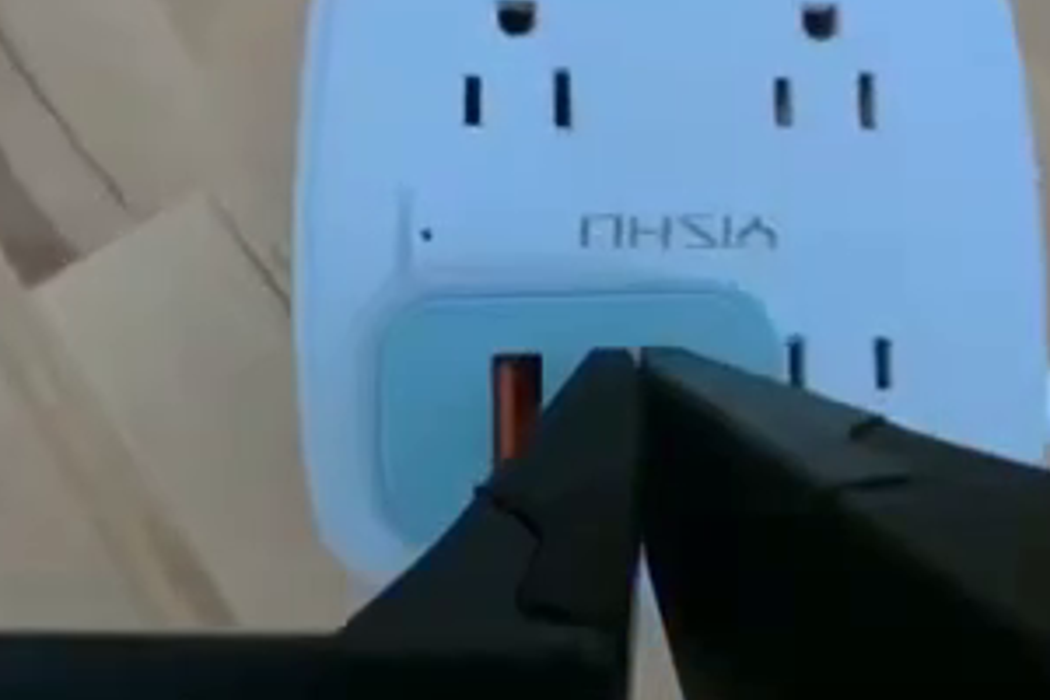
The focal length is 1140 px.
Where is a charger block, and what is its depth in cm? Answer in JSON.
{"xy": [666, 127], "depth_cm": 16.0}
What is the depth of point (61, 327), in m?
0.189
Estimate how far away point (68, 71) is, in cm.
19.5
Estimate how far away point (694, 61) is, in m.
0.162
